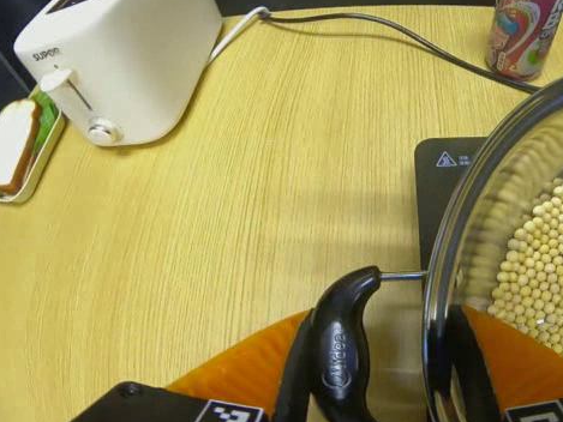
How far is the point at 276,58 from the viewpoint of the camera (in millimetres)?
396

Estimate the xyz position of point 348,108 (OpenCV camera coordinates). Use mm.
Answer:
(59, -106, 335)

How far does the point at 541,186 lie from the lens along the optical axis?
0.183 m

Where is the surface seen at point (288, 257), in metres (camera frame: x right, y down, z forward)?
(0.004, 0.039, 0.289)

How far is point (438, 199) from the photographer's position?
219mm

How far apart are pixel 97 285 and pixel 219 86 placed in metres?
0.262

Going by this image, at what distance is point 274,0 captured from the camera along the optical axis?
50.7cm

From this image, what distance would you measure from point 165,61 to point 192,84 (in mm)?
53

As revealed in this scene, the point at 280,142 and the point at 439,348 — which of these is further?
the point at 280,142

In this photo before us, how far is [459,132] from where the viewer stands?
28.9 centimetres

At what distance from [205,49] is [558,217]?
40.5 centimetres

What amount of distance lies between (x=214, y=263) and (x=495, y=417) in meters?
0.254

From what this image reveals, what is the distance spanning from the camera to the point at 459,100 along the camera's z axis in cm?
30.2

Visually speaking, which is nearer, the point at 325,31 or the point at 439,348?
the point at 439,348

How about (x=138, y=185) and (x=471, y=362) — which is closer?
(x=471, y=362)

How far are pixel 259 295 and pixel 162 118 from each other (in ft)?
0.691

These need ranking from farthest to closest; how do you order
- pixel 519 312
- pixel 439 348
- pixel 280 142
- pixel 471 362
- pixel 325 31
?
pixel 325 31 → pixel 280 142 → pixel 519 312 → pixel 439 348 → pixel 471 362

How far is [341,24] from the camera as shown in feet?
1.298

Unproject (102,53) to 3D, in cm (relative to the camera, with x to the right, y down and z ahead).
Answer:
(-15.9, -13.4, 27.1)

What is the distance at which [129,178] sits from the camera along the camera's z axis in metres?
0.371

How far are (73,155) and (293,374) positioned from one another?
1.350 ft

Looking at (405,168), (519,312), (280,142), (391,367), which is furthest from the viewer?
(280,142)

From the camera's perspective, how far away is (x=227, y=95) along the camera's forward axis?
0.387 m
